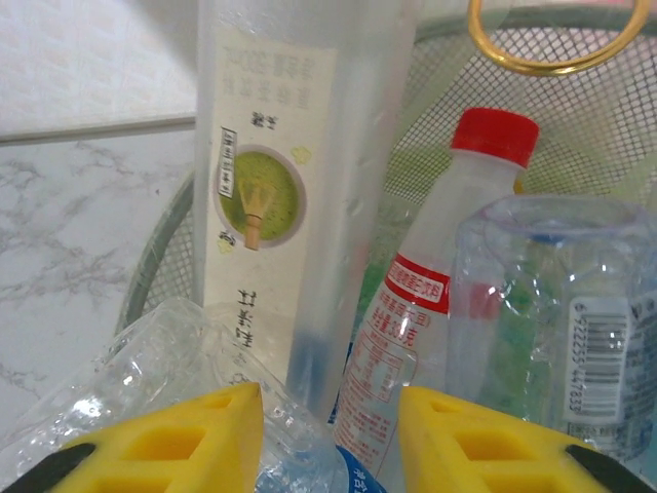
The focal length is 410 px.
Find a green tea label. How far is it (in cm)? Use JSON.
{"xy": [270, 182], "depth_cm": 11.2}
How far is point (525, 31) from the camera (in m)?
0.156
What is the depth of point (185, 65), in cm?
46.4
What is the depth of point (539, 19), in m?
0.151
